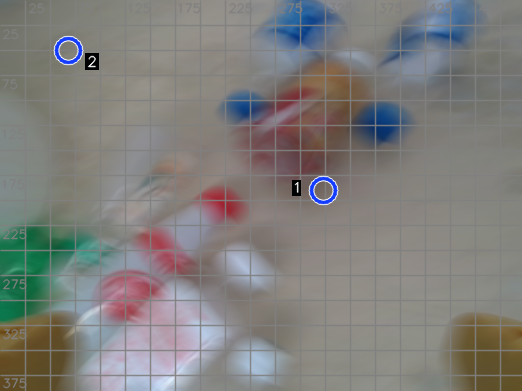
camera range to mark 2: 47.6cm
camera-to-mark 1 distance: 31.8cm
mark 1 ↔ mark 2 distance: 38.2cm
